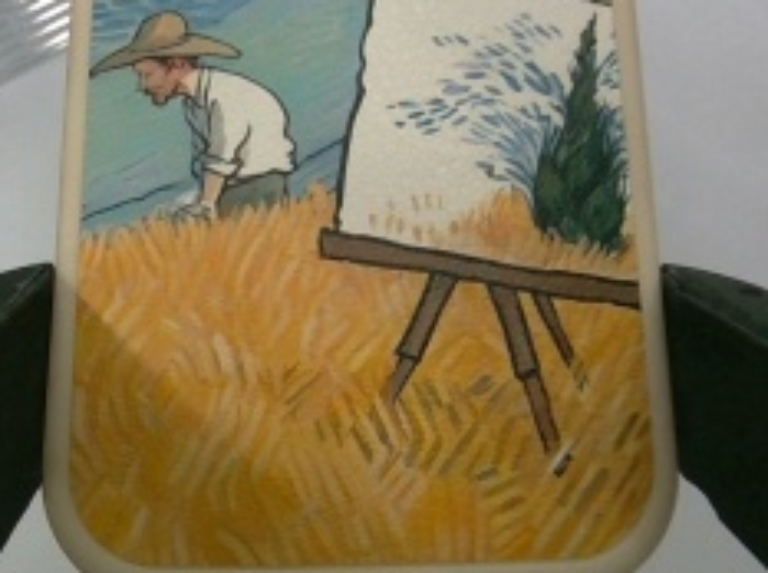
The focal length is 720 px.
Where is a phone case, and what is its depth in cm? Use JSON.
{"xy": [357, 416], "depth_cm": 8.2}
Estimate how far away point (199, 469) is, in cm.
8.1
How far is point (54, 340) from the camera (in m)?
0.082
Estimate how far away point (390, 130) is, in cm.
8.7
